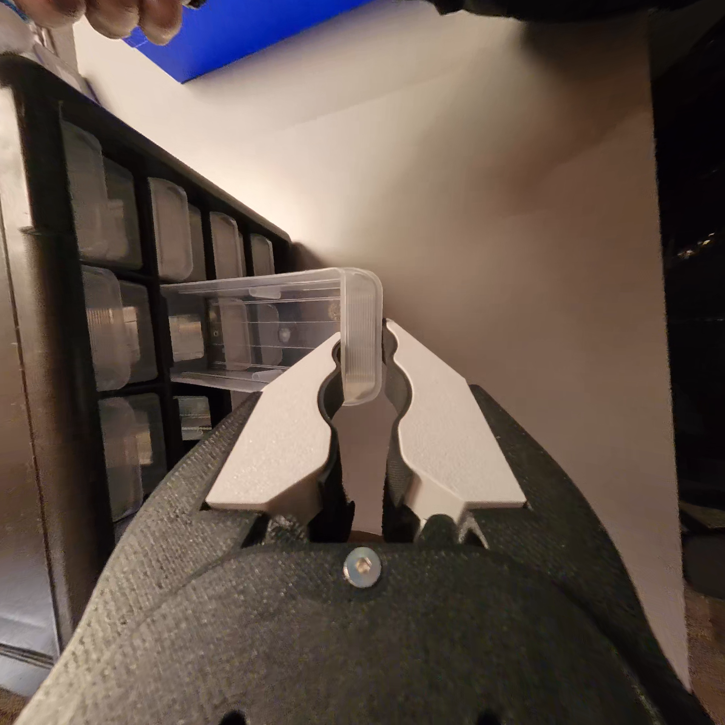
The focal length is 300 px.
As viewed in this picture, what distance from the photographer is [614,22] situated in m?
0.23

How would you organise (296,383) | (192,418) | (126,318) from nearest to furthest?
(296,383)
(126,318)
(192,418)

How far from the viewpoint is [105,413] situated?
0.14 meters

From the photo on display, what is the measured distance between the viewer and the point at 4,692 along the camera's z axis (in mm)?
1990

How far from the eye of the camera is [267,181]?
12.54 inches

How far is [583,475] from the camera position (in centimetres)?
26.0

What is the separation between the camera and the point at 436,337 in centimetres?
28.5

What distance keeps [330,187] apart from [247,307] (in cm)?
17.9

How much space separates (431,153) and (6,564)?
37.5cm

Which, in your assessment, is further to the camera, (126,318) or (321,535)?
(321,535)

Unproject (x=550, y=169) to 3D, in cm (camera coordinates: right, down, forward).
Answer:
(15.5, -15.9, 25.1)

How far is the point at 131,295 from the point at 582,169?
33.2 cm

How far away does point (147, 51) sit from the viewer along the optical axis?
0.966ft

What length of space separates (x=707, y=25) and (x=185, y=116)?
470 millimetres

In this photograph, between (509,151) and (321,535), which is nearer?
(509,151)

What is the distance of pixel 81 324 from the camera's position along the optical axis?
0.12 metres

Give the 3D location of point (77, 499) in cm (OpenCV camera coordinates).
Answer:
(-11.3, 5.5, 12.1)
